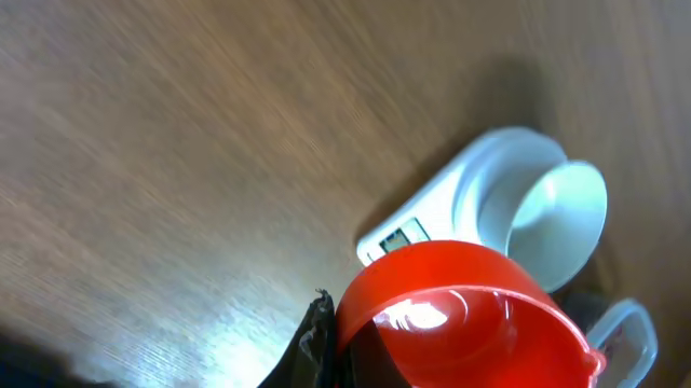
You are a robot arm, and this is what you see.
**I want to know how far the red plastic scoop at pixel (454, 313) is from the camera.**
10.2 centimeters or so.

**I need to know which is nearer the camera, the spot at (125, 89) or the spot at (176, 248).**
Going with the spot at (125, 89).

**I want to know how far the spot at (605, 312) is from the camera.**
Its depth is about 42.6 centimeters.

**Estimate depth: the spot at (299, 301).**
Close to 32.0 centimeters.

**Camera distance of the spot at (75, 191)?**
That's 23.0 centimeters.

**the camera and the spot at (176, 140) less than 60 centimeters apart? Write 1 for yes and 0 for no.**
1

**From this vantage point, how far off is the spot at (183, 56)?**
It's about 23.2 centimeters away.

